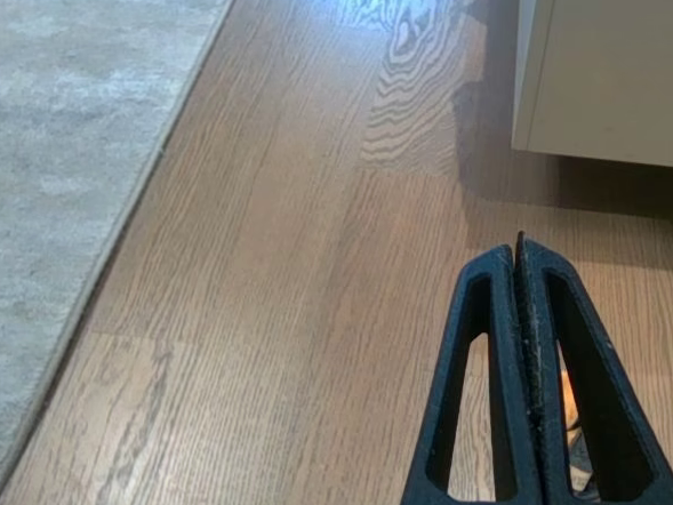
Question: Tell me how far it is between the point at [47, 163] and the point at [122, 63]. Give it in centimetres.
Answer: The segment joining the point at [47, 163] and the point at [122, 63] has a length of 22.4 centimetres.

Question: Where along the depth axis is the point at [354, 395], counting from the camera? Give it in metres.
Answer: Measured from the camera, the point at [354, 395] is 0.808 metres away.

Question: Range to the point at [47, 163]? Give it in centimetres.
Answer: The estimated depth of the point at [47, 163] from the camera is 106.2 centimetres.

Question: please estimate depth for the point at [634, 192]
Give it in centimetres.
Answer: Along the camera's viewing axis, the point at [634, 192] is 98.0 centimetres out.

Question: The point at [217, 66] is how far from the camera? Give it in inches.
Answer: The estimated depth of the point at [217, 66] from the camera is 46.6 inches.

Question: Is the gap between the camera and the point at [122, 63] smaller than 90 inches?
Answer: yes

